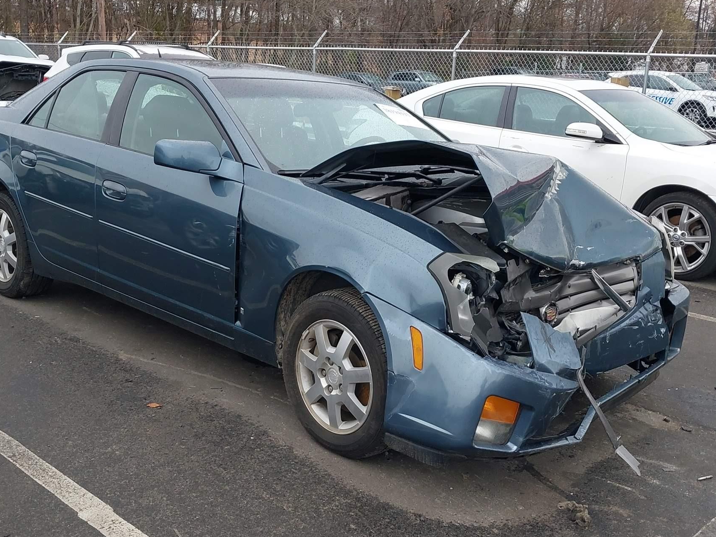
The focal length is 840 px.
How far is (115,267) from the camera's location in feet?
15.5

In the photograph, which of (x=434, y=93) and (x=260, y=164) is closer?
(x=260, y=164)

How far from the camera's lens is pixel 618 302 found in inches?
150

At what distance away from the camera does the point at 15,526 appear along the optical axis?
3.08m

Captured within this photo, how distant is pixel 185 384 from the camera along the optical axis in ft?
14.7

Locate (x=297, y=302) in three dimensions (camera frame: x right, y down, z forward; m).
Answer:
(-0.28, 0.16, 3.91)

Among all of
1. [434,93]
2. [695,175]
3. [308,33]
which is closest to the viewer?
[695,175]

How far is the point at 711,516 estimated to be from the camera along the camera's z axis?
337 centimetres

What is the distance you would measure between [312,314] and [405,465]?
2.57 feet

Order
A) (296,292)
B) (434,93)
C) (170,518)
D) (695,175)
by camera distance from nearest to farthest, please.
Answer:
(170,518), (296,292), (695,175), (434,93)

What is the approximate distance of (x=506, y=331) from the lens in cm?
341

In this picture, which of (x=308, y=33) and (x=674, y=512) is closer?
(x=674, y=512)

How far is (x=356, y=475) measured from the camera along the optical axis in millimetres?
3558

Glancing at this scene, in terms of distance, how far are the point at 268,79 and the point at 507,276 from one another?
2035 millimetres

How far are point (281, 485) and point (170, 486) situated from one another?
0.45m

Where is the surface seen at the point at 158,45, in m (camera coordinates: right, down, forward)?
(-3.56, -3.97, 14.91)

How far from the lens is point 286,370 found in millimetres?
3846

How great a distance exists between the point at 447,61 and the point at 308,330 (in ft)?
68.4

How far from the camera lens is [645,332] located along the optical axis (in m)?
3.86

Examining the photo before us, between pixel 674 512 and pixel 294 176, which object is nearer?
pixel 674 512

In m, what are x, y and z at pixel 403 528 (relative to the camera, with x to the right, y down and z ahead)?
(0.17, 0.99, 3.17)

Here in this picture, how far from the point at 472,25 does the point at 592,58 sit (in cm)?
1538

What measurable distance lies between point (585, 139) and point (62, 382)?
500 centimetres
